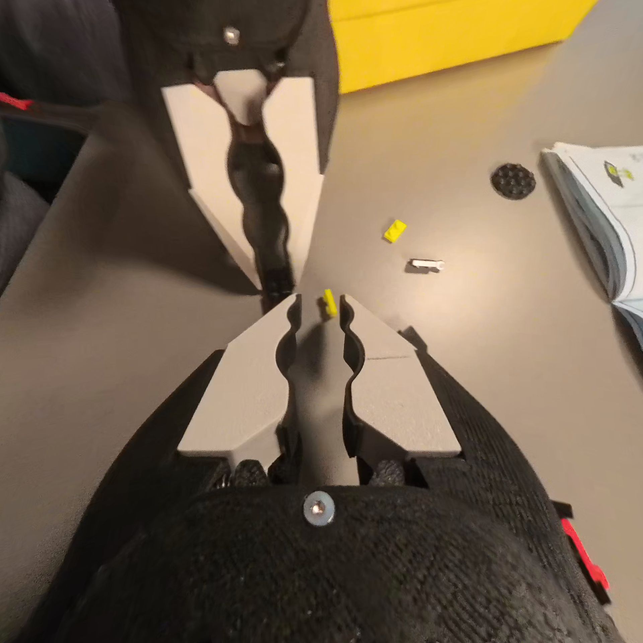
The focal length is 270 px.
Work out how far the yellow plate at (329, 302) is from the camera's viewpoint. Round it. Tell me briefly.
About 17 centimeters.
Give the depth of the spot at pixel (267, 339) relative to the camera. Round it. Tell me briefly.
Depth: 10 centimeters.
Judging from the image, how far is the yellow plate at (329, 302) from the spot at pixel (267, 339)? Round it. Tell me briefly.
7 centimeters or so.
